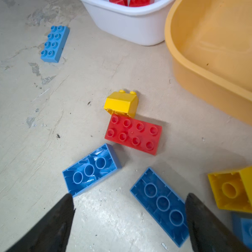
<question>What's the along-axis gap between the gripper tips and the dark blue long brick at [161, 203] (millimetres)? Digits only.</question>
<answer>32</answer>
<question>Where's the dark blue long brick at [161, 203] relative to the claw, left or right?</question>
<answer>right</answer>
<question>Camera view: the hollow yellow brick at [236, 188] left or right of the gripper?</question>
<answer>right</answer>
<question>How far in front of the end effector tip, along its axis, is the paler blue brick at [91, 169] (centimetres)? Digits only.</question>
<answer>6.9</answer>
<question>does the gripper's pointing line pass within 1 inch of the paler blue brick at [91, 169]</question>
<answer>No</answer>
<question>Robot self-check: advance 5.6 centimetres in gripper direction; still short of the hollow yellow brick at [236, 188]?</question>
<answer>No</answer>
